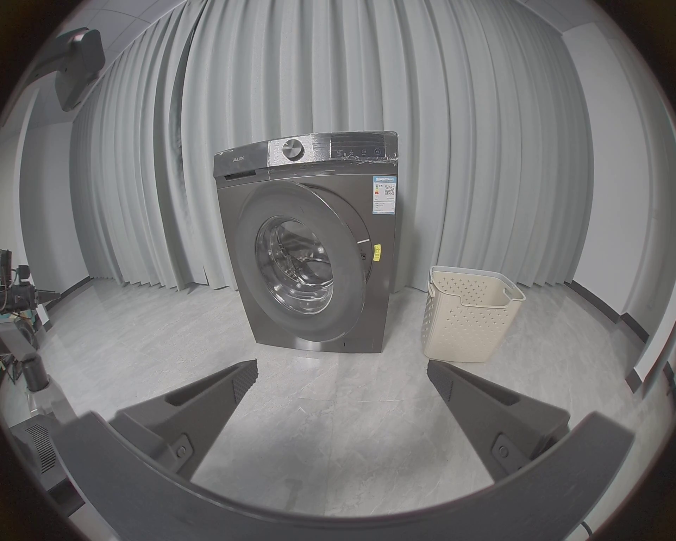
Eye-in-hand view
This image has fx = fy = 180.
Okay, the spot at column 233, row 186 versus the laundry basket seen at column 464, row 325: which one's closer to the camera? the spot at column 233, row 186
Does the spot at column 304, row 423 or the spot at column 181, row 364 sit farther from the camera? the spot at column 181, row 364
distance camera the spot at column 482, row 241
No need to be exact. 103cm
